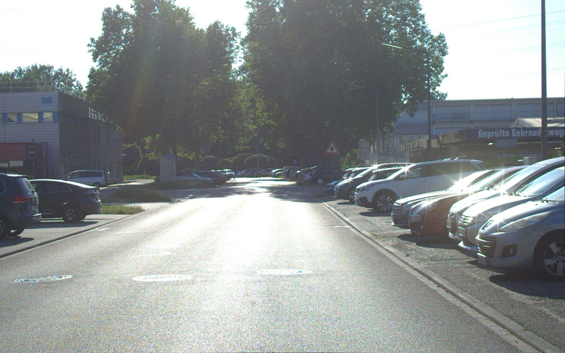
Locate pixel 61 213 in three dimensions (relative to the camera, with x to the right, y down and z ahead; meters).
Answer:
(-7.25, 1.34, 33.28)

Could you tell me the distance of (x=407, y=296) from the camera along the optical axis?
12.5m

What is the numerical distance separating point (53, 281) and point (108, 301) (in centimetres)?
306

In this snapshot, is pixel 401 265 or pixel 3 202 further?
pixel 3 202

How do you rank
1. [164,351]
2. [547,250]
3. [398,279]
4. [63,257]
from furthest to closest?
1. [63,257]
2. [398,279]
3. [547,250]
4. [164,351]

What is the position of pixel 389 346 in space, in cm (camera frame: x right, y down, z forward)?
(95, 151, 882)

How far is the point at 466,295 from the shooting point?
40.5 feet

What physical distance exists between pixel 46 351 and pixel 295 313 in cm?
314

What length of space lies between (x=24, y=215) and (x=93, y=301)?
1355cm

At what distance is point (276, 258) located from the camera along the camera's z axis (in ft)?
59.5

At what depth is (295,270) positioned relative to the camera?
629 inches

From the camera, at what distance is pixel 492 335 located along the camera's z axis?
941 cm

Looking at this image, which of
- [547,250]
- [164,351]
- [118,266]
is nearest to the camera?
[164,351]

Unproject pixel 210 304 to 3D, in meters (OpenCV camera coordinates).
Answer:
(-0.80, 1.50, 11.58)

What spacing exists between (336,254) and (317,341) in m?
10.1

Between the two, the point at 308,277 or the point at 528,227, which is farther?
the point at 308,277

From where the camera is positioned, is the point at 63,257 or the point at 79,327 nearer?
the point at 79,327

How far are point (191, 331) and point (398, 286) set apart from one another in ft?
15.7

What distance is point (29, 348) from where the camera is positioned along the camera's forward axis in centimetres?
863

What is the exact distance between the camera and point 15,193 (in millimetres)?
24965

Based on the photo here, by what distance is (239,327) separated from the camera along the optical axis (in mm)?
9886

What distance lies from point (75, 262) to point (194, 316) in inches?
319

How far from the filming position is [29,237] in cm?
2575
